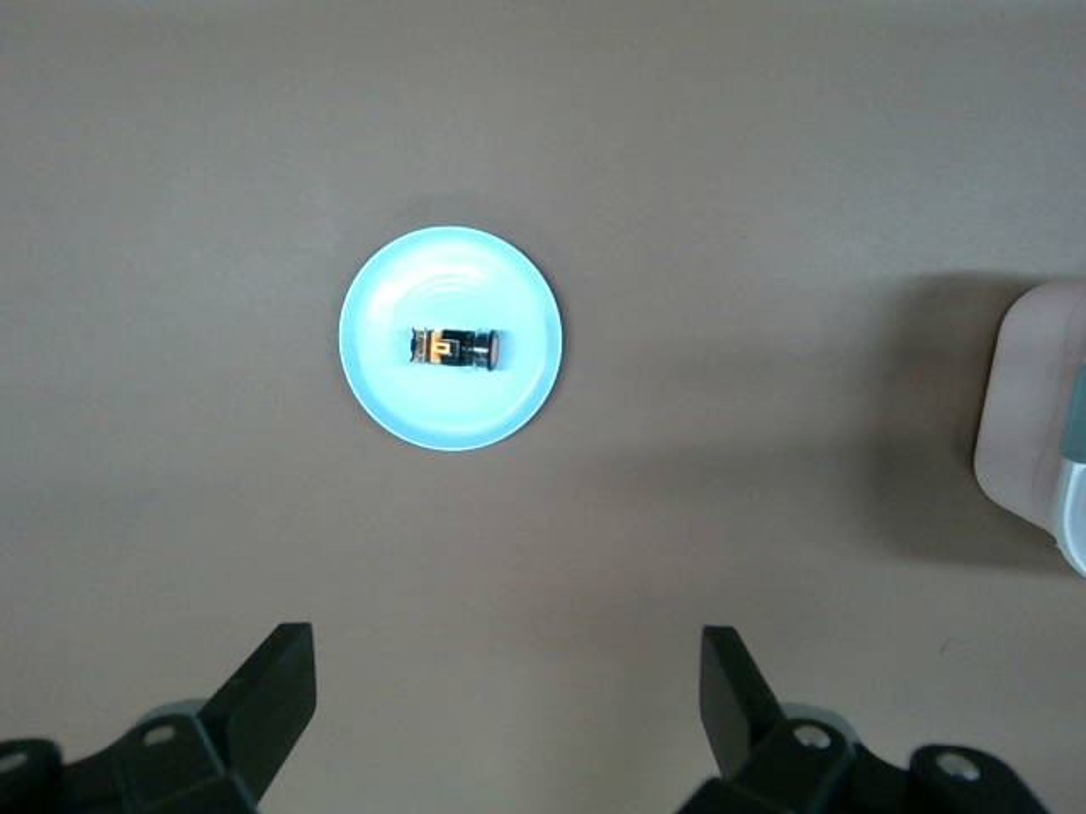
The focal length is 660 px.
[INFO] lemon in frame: No
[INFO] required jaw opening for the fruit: Not in frame
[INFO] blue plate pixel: (450,401)
